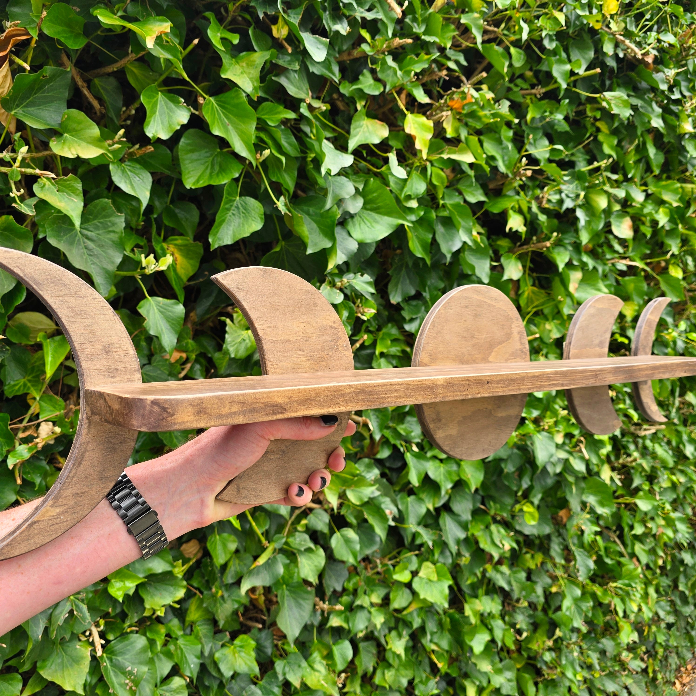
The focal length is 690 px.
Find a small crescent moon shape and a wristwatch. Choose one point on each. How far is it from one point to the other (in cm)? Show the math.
Small crescent moon shape: at (286, 351), depth ≈ 48.0 cm
Wristwatch: at (138, 516), depth ≈ 50.7 cm
Offset across the image ≈ 16.6 cm
Depth offset = 50.7 - 48.0 = 2.7 cm
Total distance = sqrt(offset across the image^2 + depth offset^2) = sqrt(16.6^2 + 2.7^2) = 16.8 cm
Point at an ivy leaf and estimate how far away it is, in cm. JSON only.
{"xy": [90, 241], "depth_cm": 56.8}
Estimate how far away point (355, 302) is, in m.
0.75
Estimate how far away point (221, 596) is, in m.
0.71
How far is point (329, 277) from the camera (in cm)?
70.2
